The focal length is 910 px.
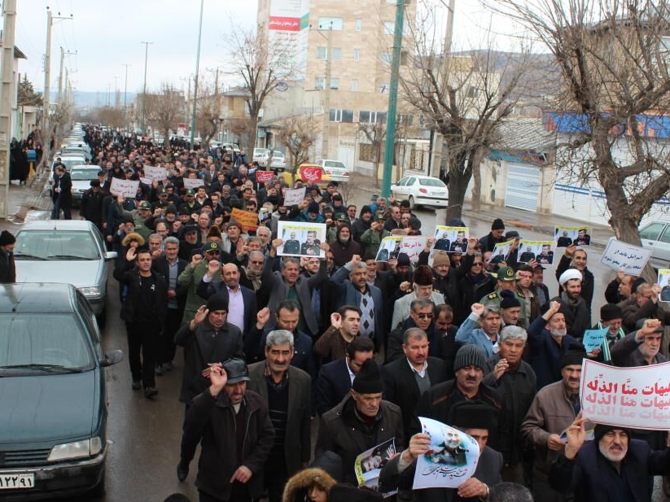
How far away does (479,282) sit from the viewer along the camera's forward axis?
1182 cm

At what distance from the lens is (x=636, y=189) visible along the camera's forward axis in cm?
1265

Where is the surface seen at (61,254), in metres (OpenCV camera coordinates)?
(-4.16, 0.05, 13.66)

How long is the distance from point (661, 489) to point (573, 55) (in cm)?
586

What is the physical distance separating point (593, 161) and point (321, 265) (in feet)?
13.6

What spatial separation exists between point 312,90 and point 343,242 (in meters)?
68.0

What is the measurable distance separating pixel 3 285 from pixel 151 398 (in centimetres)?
228

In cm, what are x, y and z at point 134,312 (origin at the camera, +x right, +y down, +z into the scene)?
(-220, 67, 989)

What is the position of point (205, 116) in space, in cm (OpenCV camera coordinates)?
(-823, -853, 5727)

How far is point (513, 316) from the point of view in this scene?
834 cm

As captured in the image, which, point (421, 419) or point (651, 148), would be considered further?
point (651, 148)

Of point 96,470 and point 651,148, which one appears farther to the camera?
point 651,148

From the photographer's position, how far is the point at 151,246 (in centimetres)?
1127

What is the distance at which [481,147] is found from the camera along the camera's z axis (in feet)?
64.0

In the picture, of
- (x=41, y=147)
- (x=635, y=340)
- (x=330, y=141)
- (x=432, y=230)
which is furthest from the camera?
(x=330, y=141)

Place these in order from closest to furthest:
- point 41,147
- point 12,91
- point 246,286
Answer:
point 246,286 < point 12,91 < point 41,147

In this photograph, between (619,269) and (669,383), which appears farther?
(619,269)

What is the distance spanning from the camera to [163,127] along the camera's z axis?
2791 inches

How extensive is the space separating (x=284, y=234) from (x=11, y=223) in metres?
16.5

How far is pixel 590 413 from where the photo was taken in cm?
513

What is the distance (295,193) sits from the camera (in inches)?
734

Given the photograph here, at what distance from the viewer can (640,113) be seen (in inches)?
458

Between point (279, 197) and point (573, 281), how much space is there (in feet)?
38.2
